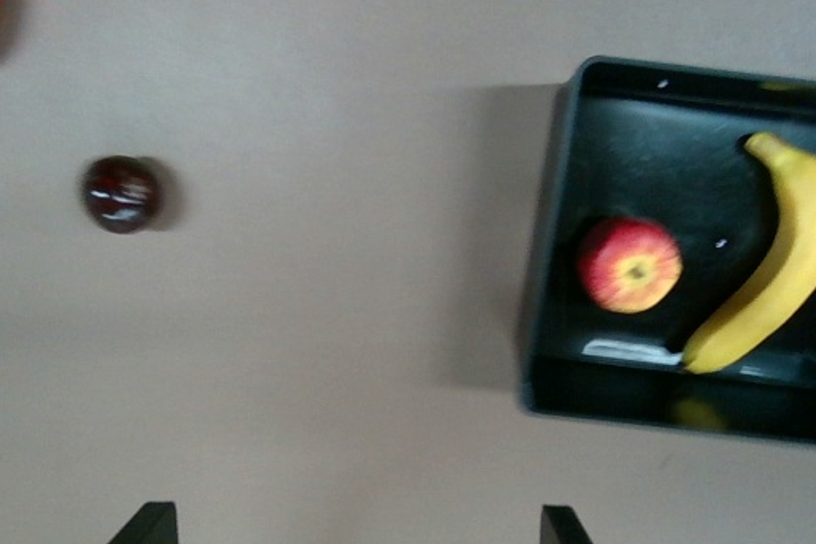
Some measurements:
Which half of a non-mirrored copy of this photo contains the banana near x=792, y=270, left or right?
Answer:
Right.
Which side of the frame, left or right, would you cut away to lose the banana near x=792, y=270 while keeping the apple near x=631, y=257?
Answer:
Right.
